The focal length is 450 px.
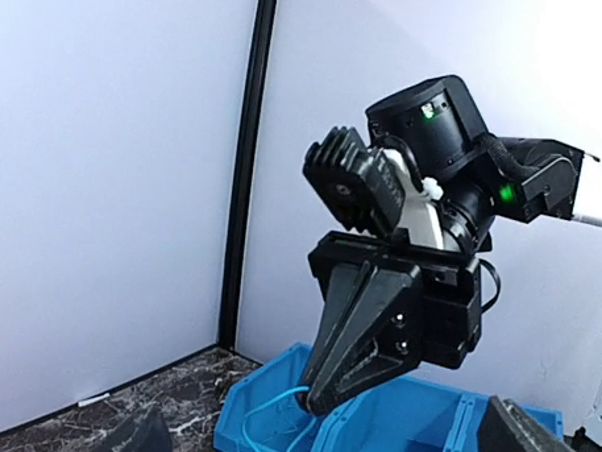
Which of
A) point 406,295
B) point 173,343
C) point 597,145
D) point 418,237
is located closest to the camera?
point 406,295

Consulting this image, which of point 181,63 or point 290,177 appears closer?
point 181,63

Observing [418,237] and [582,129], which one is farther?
[582,129]

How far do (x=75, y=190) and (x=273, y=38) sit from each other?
1.740 feet

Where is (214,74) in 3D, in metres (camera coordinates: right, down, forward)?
(-0.169, -0.289, 0.826)

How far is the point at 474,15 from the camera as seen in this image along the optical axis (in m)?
0.70

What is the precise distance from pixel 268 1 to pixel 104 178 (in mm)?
516

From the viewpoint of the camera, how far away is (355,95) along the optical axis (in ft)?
2.72

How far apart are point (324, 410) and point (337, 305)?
2.16 inches

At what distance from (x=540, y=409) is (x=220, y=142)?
755 millimetres

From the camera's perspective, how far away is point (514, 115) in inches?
27.04

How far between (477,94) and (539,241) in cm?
27.4

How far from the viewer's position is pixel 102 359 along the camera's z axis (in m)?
0.71

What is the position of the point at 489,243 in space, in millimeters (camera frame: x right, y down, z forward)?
(139, 14, 314)

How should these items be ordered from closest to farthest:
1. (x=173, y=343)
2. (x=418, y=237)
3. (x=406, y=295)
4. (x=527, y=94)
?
(x=406, y=295)
(x=418, y=237)
(x=527, y=94)
(x=173, y=343)

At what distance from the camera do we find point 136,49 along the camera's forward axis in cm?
65.3

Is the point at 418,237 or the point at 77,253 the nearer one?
the point at 418,237

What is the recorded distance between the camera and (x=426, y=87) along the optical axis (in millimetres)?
279

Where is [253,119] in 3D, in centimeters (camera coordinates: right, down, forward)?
(-10.0, -22.3, 92.9)

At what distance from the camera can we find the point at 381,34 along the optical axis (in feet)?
2.59

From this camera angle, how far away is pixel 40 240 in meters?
0.58

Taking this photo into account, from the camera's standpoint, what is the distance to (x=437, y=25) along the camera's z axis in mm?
732

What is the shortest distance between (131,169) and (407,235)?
1.869ft
